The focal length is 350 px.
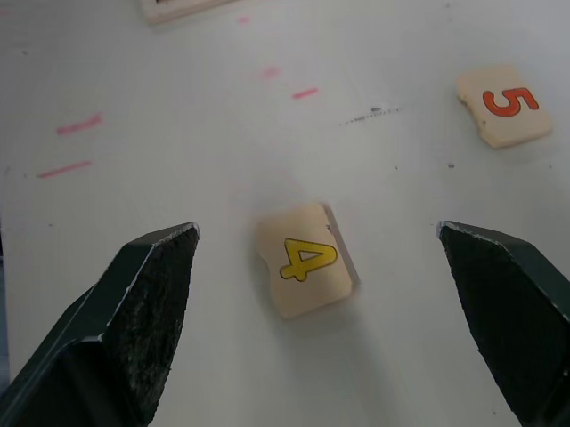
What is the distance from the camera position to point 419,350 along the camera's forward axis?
0.112 m

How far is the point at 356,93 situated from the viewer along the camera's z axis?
15.1 cm

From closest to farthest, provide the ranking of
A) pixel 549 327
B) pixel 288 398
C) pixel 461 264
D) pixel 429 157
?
1. pixel 549 327
2. pixel 461 264
3. pixel 288 398
4. pixel 429 157

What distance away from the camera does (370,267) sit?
4.86 inches

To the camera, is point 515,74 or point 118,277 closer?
point 118,277

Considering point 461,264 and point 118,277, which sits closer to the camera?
point 118,277

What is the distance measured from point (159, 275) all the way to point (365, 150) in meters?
0.098

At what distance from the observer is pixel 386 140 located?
0.142 m

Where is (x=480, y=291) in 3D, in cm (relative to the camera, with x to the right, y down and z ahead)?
(4.7, 1.9, 8.1)

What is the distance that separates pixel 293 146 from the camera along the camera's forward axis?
144 mm

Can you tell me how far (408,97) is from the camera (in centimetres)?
14.9

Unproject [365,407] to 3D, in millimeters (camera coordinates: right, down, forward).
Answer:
(26, 62, 108)

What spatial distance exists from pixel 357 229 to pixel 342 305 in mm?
28

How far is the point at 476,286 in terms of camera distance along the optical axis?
0.083m

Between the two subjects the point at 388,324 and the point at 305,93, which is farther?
the point at 305,93

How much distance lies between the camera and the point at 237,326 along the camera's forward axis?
0.119 m

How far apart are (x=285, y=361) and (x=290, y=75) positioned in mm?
120

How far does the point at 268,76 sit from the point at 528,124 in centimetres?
11.1

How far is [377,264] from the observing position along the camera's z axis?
0.406 ft

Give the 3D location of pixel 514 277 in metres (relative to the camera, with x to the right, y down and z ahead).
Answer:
(0.047, 0.013, 0.069)

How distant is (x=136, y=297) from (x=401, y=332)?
0.088m

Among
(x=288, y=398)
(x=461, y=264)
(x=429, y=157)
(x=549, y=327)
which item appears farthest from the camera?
(x=429, y=157)

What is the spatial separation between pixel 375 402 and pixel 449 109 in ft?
0.384
